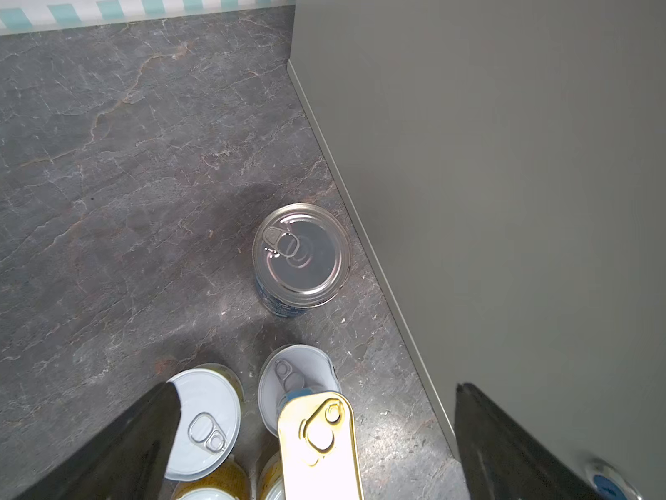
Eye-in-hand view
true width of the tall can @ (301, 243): 3in
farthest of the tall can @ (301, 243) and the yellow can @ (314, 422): the tall can
